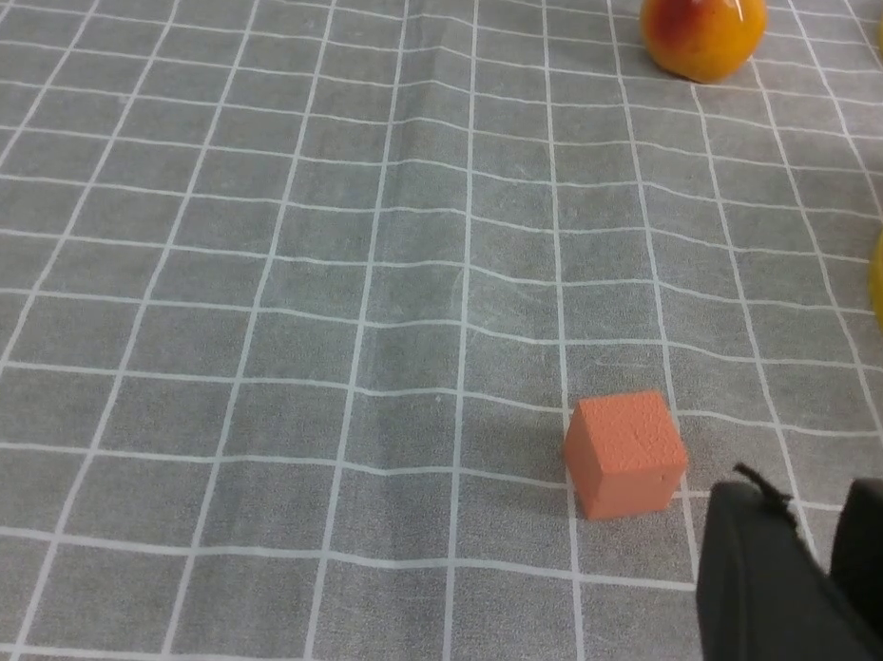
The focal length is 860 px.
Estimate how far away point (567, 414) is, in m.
0.379
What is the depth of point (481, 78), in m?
0.540
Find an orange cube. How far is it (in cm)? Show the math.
Location: (624, 453)
Opposite edges: (616, 395), (634, 514)
Size in pixels = sqrt((634 - 616)**2 + (514 - 395)**2) = 120 px
Actual size ~ 4.8 cm
Depth = focal length * actual size / size in pixels = 860 * 4.8 / 120 = 34.4 cm
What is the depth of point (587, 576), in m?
0.328
